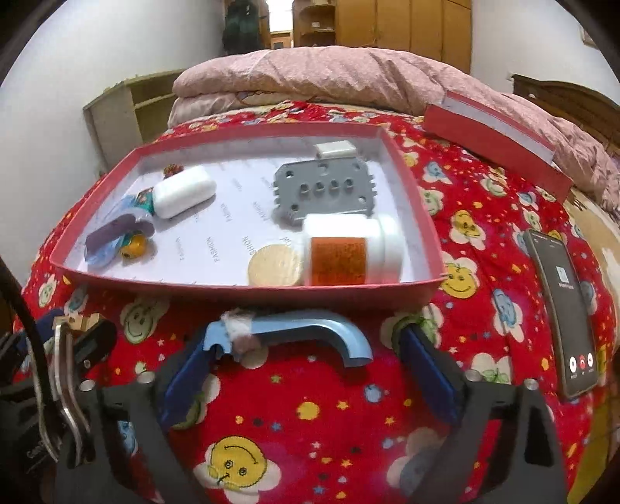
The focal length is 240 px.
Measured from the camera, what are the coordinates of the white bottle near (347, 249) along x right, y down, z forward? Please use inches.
(0.6, -0.2, 3.8)

